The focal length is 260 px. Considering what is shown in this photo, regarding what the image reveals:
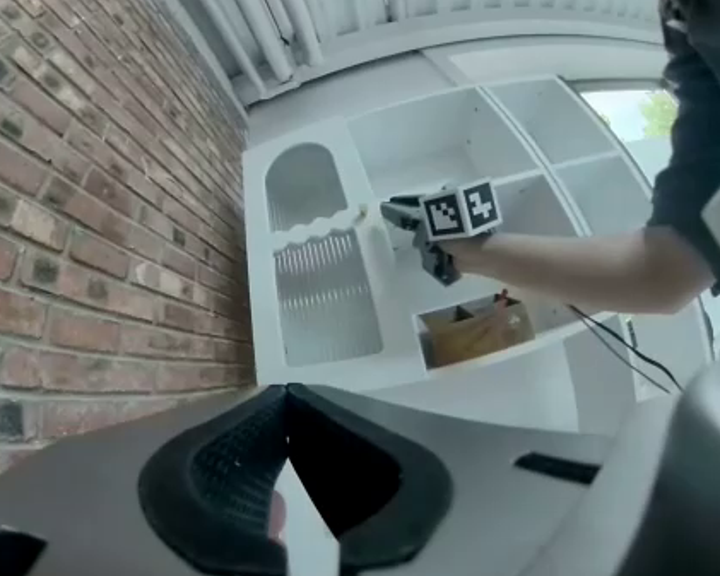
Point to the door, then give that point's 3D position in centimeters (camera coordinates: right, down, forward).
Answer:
(324, 288), at (-9.9, 0.1, 71.7)

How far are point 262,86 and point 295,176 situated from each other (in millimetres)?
622

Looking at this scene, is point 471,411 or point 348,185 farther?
point 471,411

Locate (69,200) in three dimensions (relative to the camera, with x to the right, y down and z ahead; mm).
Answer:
(-388, -116, 194)

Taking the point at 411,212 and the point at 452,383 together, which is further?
the point at 452,383

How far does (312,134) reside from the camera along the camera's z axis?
23.25 inches

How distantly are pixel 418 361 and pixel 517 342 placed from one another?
19.6 cm

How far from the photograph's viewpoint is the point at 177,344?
0.39 m

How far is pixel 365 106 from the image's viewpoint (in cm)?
108.3

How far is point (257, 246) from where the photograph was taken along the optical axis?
520 mm

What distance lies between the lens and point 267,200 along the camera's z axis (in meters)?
0.56

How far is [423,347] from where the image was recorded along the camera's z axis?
49.3 centimetres

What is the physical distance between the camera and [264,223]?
535mm

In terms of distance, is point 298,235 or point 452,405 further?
point 452,405

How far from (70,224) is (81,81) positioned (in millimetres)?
286

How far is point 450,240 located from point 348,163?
312 mm

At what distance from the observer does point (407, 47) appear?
43.43 inches

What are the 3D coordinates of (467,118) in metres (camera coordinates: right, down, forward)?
(0.355, -0.497, 0.700)
